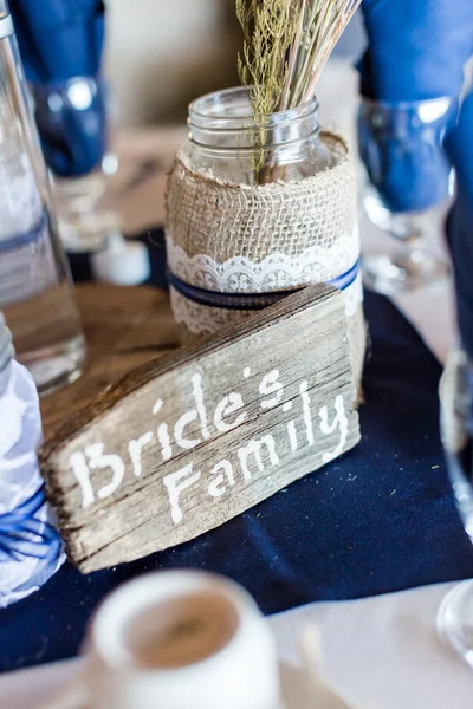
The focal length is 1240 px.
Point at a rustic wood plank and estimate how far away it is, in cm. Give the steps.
Position in the image: (205, 431)
Edges: (60, 524), (347, 342)
Size in pixels = √((347 - 60)² + (524 - 342)²) = 340 px
True size ≈ 16.3 cm
Depth = focal length · true size / size in pixels = 1240 · 16.3 / 340 = 59.4 cm
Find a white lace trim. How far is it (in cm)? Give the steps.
Position in the image: (258, 278)
Edges: (170, 290), (355, 261)
Size in pixels = √((355 - 170)² + (290 - 261)²) = 187 px
True size ≈ 9.7 cm
Depth = focal length · true size / size in pixels = 1240 · 9.7 / 187 = 64.3 cm
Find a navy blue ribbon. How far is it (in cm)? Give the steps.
Position in the image: (248, 297)
Edges: (177, 292), (350, 285)
Size in pixels = √((350 - 177)² + (292 - 285)²) = 173 px
True size ≈ 9.1 cm
Depth = focal length · true size / size in pixels = 1240 · 9.1 / 173 = 65.2 cm
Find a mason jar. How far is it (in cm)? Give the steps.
Position in the image: (260, 215)
Edges: (246, 90), (265, 305)
Size in pixels = √((265 - 246)² + (305 - 90)²) = 216 px
True size ≈ 11.2 cm
Depth = focal length · true size / size in pixels = 1240 · 11.2 / 216 = 64.3 cm
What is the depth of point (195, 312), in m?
0.671
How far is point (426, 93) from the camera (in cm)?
76.6
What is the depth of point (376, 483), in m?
0.637
